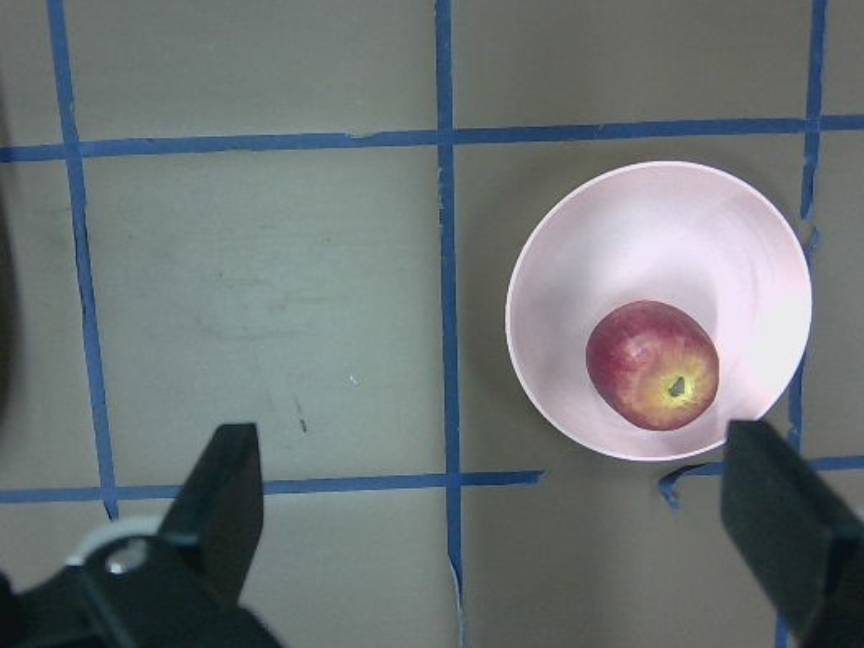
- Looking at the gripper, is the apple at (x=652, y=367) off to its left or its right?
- Right for the apple at (x=652, y=367).
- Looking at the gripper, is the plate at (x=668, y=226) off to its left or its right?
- Right for the plate at (x=668, y=226).
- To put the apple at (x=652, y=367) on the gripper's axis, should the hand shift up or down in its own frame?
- You'd move down.
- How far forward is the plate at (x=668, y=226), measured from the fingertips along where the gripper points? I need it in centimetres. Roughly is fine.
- Around 35 cm forward.
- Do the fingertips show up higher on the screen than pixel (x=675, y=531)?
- Yes.
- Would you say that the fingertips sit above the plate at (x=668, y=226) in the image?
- No.
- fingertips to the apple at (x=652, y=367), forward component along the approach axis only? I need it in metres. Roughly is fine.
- The apple at (x=652, y=367): 0.28 m.
